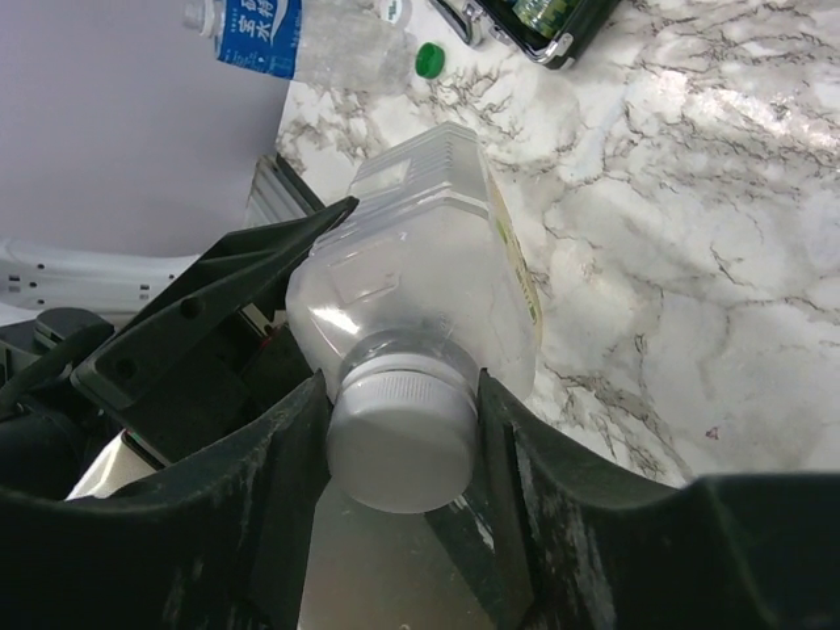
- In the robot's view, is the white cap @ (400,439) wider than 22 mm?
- Yes.
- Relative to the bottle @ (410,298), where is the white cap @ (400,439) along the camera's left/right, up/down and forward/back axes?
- Left: 1 mm, down: 35 mm, back: 31 mm.
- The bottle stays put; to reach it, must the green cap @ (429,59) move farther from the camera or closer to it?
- Closer.
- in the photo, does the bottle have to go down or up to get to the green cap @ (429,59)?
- Up.
